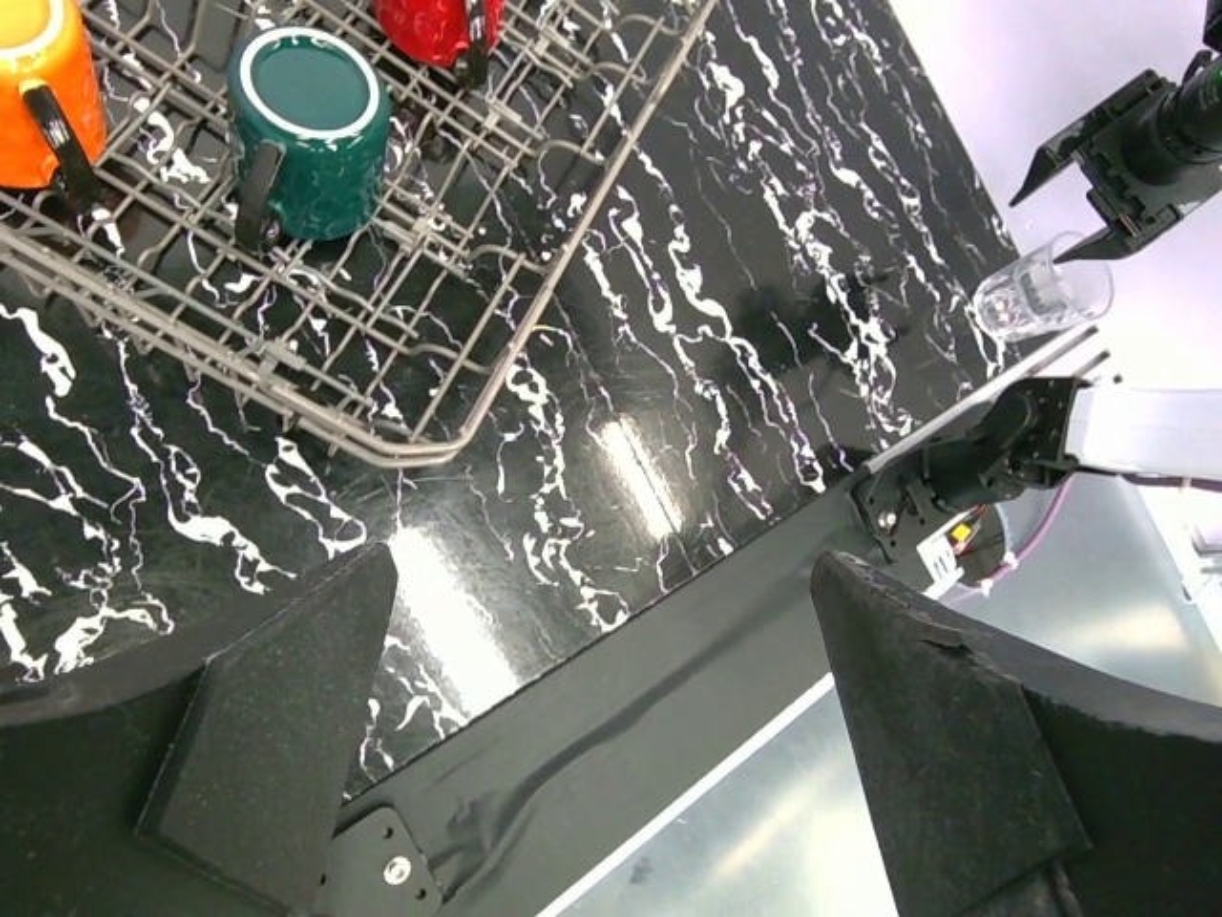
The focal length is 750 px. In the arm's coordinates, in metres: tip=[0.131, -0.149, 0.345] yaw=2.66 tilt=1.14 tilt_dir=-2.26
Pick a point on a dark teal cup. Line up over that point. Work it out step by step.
Dark teal cup: pixel (308, 100)
Spot straight below the gripper: (383, 610)
Gap right in the image ≈ -0.071 m
Gap up in the image ≈ 0.262 m
Image right, in the arm's axes = (cos(yaw), sin(yaw)) = (cos(2.66), sin(2.66)) = (-0.886, 0.463)
Image up, in the arm's axes = (-sin(yaw), cos(yaw)) = (-0.463, -0.886)
Move = gap right × image right + gap up × image up = -0.071 × (-0.886, 0.463) + 0.262 × (-0.463, -0.886) = (-0.058, -0.265) m
Goal = tip + move = (0.131, -0.149) + (-0.058, -0.265) = (0.073, -0.414) m
Distance to move = √((-0.058)² + (-0.265)²) = 0.271 m
Already lined up (within 0.02 m)? 0.271 ≥ 0.02, so no
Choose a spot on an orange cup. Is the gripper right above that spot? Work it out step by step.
Orange cup: pixel (52, 119)
Spot straight below the gripper: (383, 610)
Gap right in the image ≈ -0.182 m
Gap up in the image ≈ 0.225 m
Image right, in the arm's axes = (cos(yaw), sin(yaw)) = (cos(2.66), sin(2.66)) = (-0.886, 0.463)
Image up, in the arm's axes = (-sin(yaw), cos(yaw)) = (-0.463, -0.886)
Move = gap right × image right + gap up × image up = -0.182 × (-0.886, 0.463) + 0.225 × (-0.463, -0.886) = (0.057, -0.284) m
Goal = tip + move = (0.131, -0.149) + (0.057, -0.284) = (0.188, -0.433) m
Distance to move = √(0.057² + (-0.284)²) = 0.290 m
Lined up (within 0.02 m)? 0.290 ≥ 0.02, so no
